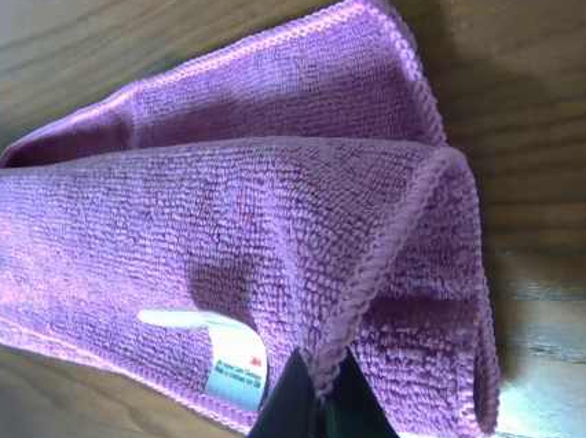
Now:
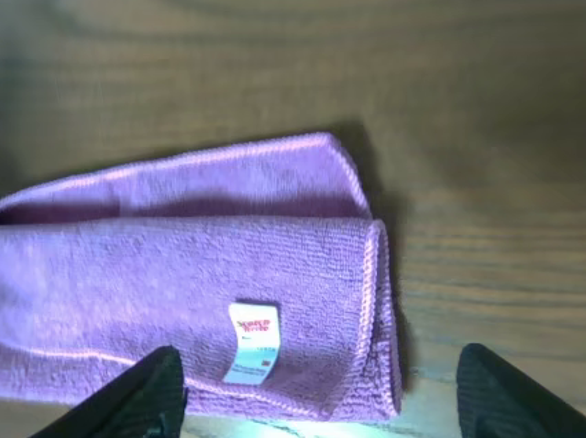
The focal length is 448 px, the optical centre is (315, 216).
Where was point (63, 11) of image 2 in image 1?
out of view
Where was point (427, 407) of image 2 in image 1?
[568, 404]
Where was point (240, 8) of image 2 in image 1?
out of view
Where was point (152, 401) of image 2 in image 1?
on the gripper
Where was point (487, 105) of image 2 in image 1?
out of view
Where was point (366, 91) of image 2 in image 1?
out of view
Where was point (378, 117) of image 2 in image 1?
out of view
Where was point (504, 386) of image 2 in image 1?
on the gripper
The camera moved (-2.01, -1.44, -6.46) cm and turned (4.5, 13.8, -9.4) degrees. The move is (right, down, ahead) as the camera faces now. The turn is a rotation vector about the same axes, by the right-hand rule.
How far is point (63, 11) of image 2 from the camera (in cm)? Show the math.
Match in image 1: out of view, so can't triangulate
Estimated depth ≈ 26.7 cm
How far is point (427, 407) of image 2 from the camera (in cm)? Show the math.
Match in image 1: (568, 404)
Lens distortion: small
Without the rotation = (568, 404) rotated by (-4.5, -13.8, 9.4) degrees = (414, 456)
Parallax in y = 456 − 407 = 49 px
Pixels from centre = 456 − 216 = 240 px
Depth = (focal length × move down − pixels from centre × move ahead) ÷ parallax = (448 × (-1.44) − 240 × (-6.46)) ÷ 49 = (-645.12 − (-1550.4)) ÷ 49 = 905.28 ÷ 49 = 18.5 cm
